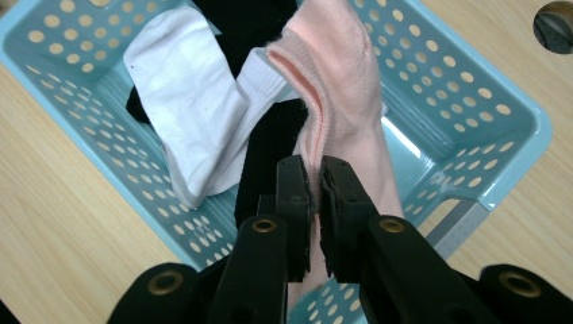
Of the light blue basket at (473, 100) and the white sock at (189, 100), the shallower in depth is the light blue basket.
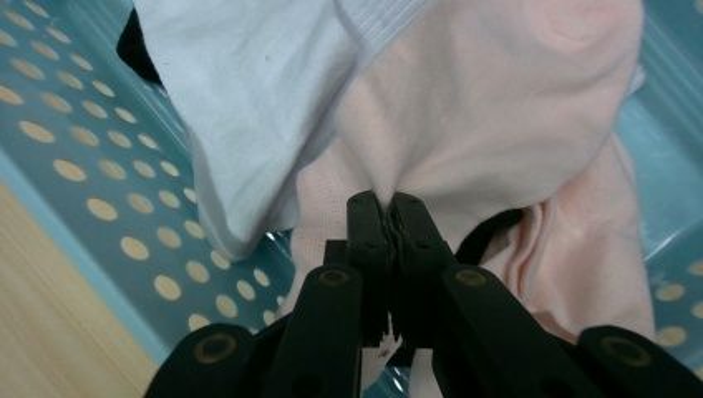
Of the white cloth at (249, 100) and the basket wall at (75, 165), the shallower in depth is the basket wall.
